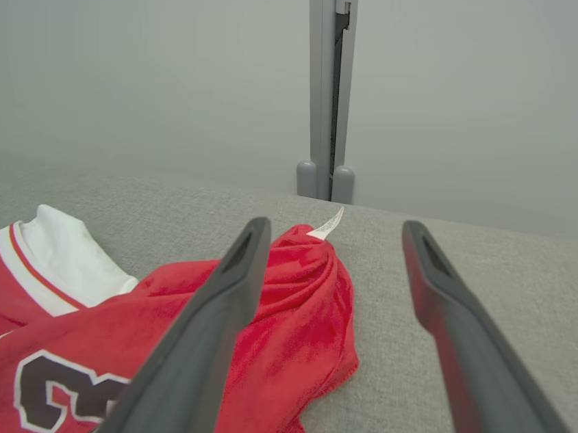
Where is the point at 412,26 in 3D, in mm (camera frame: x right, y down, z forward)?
(165, -257, 425)

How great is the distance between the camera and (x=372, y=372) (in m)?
0.198

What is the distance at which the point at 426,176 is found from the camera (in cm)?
55.4

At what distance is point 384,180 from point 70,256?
47.1 cm

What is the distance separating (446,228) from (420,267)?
26.1 cm

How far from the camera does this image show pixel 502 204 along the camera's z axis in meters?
0.538

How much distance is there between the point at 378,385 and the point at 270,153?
0.492 m

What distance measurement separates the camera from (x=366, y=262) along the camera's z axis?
0.889 feet

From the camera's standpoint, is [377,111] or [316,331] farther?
[377,111]

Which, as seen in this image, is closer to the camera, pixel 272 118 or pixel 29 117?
pixel 272 118

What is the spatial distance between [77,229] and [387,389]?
25.5 cm

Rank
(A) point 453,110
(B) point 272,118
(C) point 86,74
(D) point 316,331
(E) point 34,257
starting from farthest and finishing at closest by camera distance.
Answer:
(C) point 86,74, (B) point 272,118, (A) point 453,110, (E) point 34,257, (D) point 316,331

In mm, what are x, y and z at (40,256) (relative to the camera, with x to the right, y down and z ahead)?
(-178, 29, 265)

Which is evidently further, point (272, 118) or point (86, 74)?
point (86, 74)

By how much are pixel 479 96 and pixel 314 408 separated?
464mm

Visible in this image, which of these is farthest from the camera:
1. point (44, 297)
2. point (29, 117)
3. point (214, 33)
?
point (29, 117)

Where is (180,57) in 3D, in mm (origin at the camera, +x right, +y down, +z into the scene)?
(-174, -259, 565)

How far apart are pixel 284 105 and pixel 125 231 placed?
34.9 centimetres

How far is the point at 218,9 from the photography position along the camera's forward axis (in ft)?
1.636

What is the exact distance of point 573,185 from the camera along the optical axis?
1.558ft

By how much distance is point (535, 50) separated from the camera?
0.389m

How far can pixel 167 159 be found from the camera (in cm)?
71.3

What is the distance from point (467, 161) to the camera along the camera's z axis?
0.513 metres
